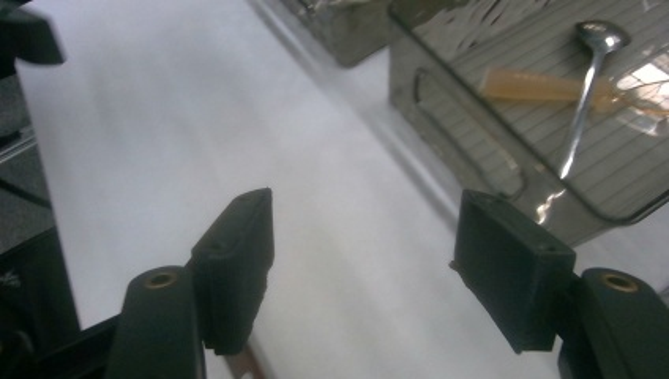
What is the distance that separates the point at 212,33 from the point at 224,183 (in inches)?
6.03

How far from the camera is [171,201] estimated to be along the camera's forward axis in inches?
9.45

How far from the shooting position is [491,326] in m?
0.185

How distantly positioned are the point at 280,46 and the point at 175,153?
0.405 ft

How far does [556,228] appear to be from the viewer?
152mm

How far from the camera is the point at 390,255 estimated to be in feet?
0.679

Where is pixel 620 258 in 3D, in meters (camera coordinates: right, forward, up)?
(0.161, 0.191, -0.039)

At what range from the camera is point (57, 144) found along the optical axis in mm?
273

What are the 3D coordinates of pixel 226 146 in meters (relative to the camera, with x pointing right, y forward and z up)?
(-0.080, 0.254, 0.032)

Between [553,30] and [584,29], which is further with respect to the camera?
[553,30]

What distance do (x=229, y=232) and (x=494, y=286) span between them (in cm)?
6.2

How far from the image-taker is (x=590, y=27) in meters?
0.237

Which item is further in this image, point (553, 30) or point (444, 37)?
point (553, 30)

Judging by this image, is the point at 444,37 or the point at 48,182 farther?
the point at 48,182

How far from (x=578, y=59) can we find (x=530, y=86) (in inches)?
2.21

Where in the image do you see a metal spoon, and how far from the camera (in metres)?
(587, 87), 0.225 metres

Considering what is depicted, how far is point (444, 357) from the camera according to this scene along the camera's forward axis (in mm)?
182

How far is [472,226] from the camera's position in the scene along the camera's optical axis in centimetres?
8.8
